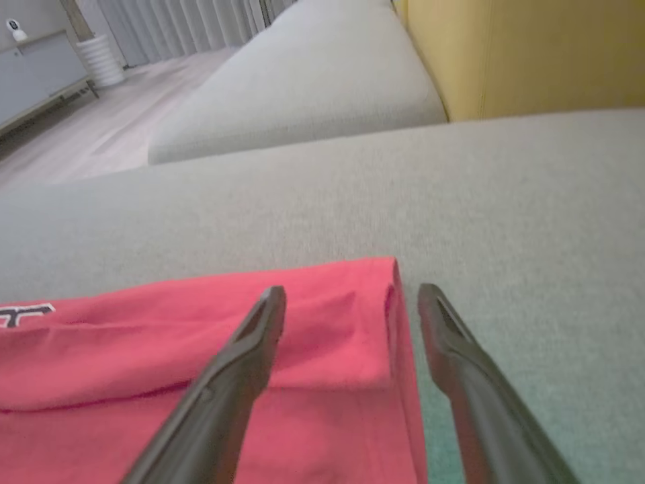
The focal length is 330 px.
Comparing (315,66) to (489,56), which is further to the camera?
(315,66)

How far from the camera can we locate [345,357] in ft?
0.453

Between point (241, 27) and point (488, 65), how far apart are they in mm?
3631

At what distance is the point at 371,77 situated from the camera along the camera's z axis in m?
0.625

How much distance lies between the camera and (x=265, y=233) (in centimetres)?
26.2

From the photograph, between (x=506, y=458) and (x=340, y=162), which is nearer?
(x=506, y=458)

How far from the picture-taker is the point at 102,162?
1.656 metres

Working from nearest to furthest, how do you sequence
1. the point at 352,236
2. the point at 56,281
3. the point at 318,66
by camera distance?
1. the point at 352,236
2. the point at 56,281
3. the point at 318,66

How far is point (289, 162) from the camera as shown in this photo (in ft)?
1.176

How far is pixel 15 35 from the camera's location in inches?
99.13

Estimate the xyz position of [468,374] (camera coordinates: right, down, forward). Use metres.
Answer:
(0.033, 0.030, 0.071)

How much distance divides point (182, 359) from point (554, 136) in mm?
363

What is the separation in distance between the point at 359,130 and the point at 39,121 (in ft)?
10.238

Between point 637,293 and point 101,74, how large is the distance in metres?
3.778

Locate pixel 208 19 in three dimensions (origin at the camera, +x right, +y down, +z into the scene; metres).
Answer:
(-1.104, -2.158, 3.415)

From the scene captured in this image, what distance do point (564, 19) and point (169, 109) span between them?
2.209 m

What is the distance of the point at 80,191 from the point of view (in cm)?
42.9

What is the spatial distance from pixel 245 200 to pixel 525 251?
0.752 ft

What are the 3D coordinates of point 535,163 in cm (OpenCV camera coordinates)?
(17.9, -6.6, 26.9)

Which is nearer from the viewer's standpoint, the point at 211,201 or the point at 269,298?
the point at 269,298

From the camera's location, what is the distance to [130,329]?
18.7 cm

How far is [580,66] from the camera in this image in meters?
0.413

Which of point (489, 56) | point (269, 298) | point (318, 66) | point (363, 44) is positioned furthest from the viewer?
point (363, 44)
